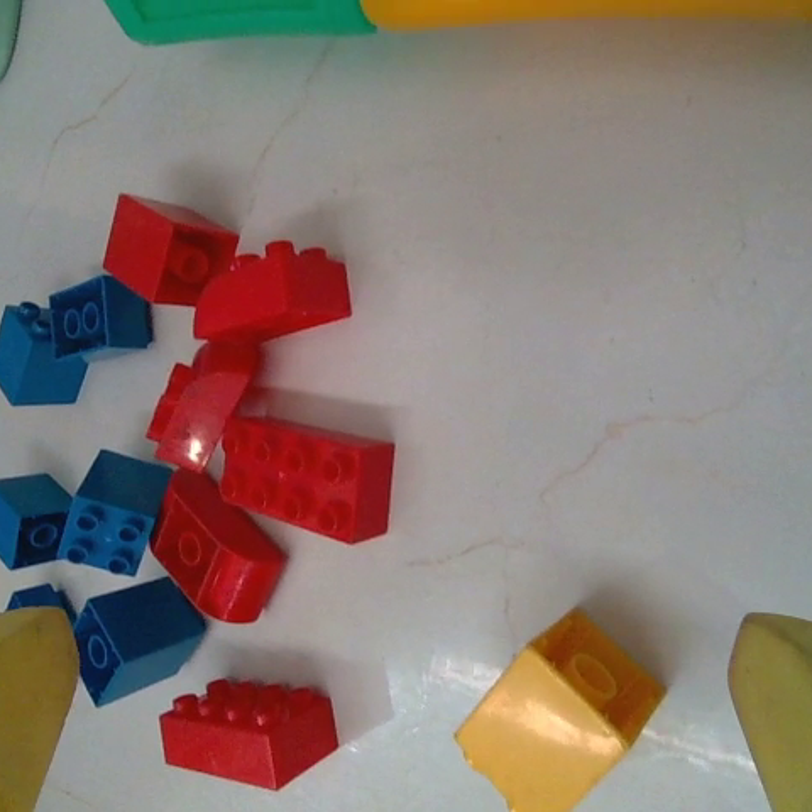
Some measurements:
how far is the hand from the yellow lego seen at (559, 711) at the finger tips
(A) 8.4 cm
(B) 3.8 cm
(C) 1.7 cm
(A) 8.4 cm
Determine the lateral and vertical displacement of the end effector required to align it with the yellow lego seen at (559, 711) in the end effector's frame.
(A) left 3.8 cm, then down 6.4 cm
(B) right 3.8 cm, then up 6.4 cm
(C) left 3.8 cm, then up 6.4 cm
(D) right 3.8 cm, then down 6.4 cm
(D) right 3.8 cm, then down 6.4 cm
